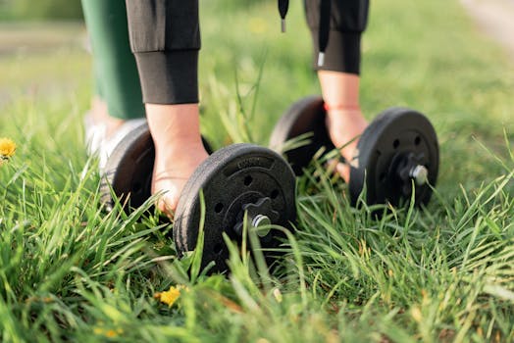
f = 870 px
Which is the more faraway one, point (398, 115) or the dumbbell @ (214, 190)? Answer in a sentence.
In terms of distance to the camera, between point (398, 115) and the dumbbell @ (214, 190) the larger belongs to point (398, 115).
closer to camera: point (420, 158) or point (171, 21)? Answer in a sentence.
Between point (420, 158) and point (171, 21), the one closer to the camera is point (171, 21).
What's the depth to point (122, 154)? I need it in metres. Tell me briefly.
The z-distance from the camera to point (122, 154) is 1.138 metres.
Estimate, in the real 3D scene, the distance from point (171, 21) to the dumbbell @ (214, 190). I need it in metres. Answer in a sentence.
Measured in 3D, the distance from point (171, 21) to the dumbbell @ (214, 190) is 0.214 metres.
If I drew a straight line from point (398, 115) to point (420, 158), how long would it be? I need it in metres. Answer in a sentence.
Measured point to point, point (398, 115) and point (420, 158) are 0.079 metres apart.
